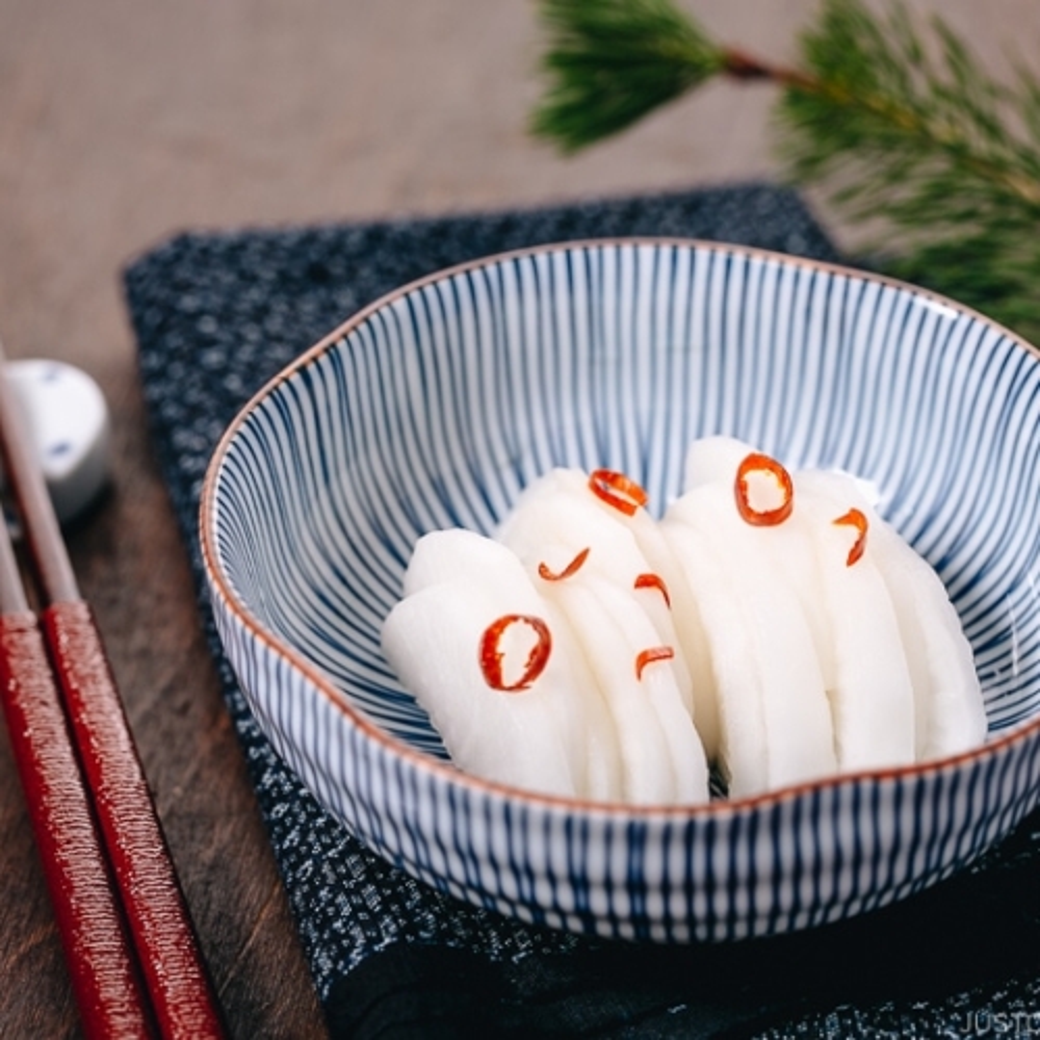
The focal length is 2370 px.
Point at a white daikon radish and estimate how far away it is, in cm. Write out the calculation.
Location: (754, 645)
Endpoints: (704, 487), (795, 783)
Apparent size = sqrt((795 - 704)^2 + (783 - 487)^2) = 310 px
True size ≈ 4.4 cm
Depth = focal length * true size / apparent size = 2370 * 4.4 / 310 = 33.6 cm
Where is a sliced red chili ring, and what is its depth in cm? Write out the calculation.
Location: (496, 654)
Endpoints: (487, 683), (541, 620)
Apparent size = sqrt((541 - 487)^2 + (683 - 620)^2) = 83 px
True size ≈ 1.1 cm
Depth = focal length * true size / apparent size = 2370 * 1.1 / 83 = 31.4 cm
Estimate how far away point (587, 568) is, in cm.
35.1
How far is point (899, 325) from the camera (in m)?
0.40
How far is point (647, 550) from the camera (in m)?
0.36
